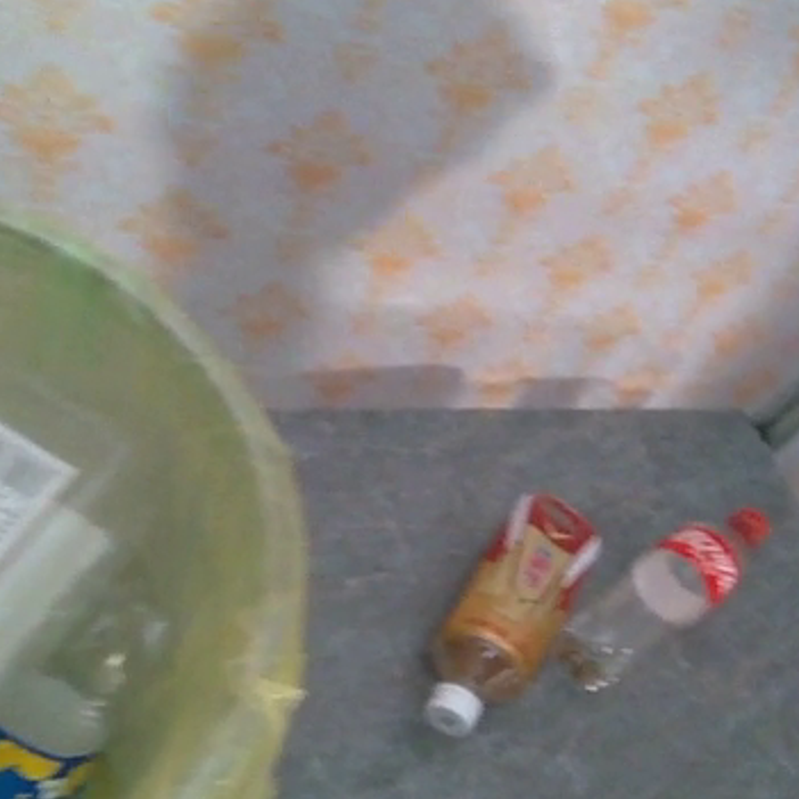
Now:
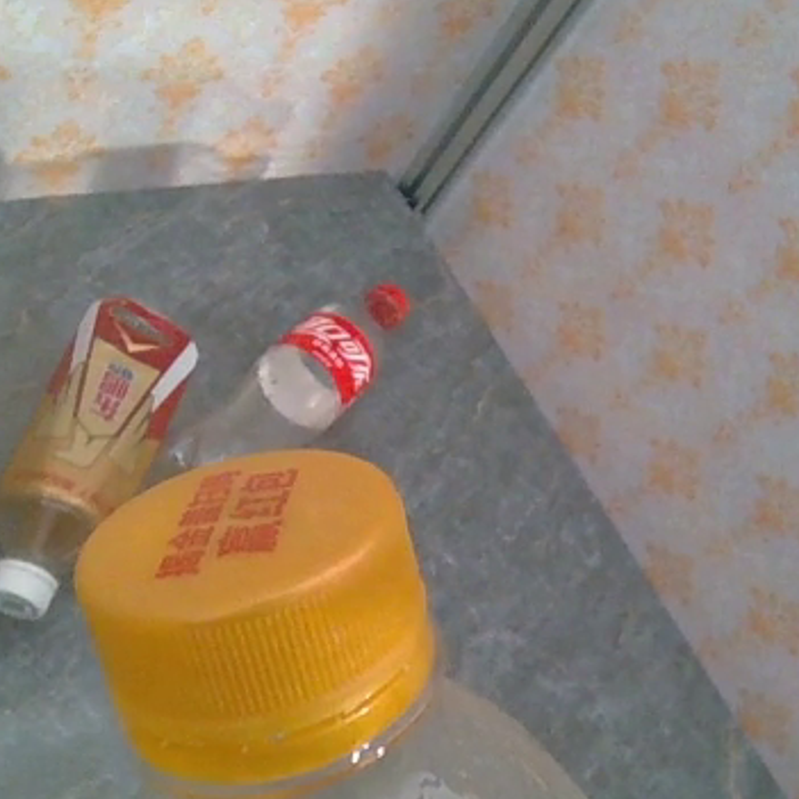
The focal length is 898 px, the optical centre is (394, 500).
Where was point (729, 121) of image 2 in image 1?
out of view
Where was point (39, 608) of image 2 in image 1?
[466, 727]
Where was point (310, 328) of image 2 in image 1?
[686, 538]
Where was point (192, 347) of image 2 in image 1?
[596, 540]
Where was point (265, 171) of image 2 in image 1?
[646, 403]
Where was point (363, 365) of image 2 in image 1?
[731, 576]
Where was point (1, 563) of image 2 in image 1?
[442, 686]
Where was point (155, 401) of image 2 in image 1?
[567, 580]
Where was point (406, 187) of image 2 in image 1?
[761, 426]
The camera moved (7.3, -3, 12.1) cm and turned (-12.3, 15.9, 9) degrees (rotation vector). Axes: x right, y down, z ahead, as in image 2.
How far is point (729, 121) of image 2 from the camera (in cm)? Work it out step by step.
In image 1: out of view, so can't triangulate
Estimated depth ≈ 61.7 cm
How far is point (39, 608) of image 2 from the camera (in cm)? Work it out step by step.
In image 1: (466, 727)
Lens distortion: small
Without the rotation = (466, 727) rotated by (12.3, -15.9, -9) degrees = (235, 537)
Parallax in x = 235 - 39 = 196 px
Pixels from centre = 235 - 394 = -159 px
Depth = (focal length * move right - pixels from centre * move ahead) / parallax = (898 * 7.3 - (-159) * 12.1) / 196 = (6555.4 - (-1923.9)) / 196 = 8479.3 / 196 = 43.3 cm
